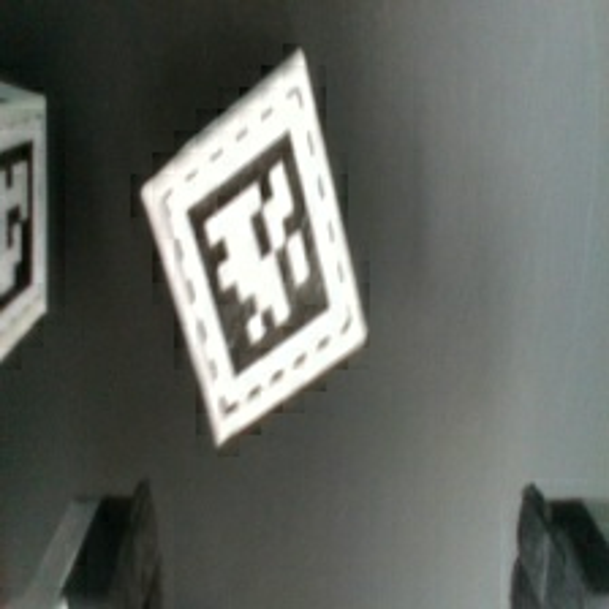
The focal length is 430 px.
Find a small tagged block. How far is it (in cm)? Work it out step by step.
Pixel: (246, 224)
Opposite edges: (169, 275), (340, 223)
Apparent span = √((340 - 169)² + (275 - 223)²) = 179 px
Real span ≈ 3.2 cm
Distance = focal length · real span / apparent span = 430 · 3.2 / 179 = 7.7 cm
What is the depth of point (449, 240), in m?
0.110
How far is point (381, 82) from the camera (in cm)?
10.3
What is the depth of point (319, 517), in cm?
12.4
